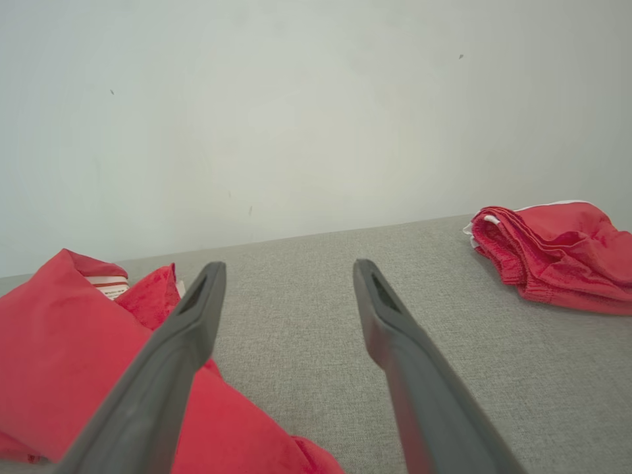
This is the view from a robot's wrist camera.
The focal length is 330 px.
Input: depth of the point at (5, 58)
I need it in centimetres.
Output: 49.3 cm
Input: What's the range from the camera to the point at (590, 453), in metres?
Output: 0.174 m
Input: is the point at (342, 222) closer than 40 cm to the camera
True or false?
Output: false
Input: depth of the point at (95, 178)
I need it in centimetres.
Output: 57.9 cm
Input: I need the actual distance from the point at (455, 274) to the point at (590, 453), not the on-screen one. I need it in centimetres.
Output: 16.7 cm
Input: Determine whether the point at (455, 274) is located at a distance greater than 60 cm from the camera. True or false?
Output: false
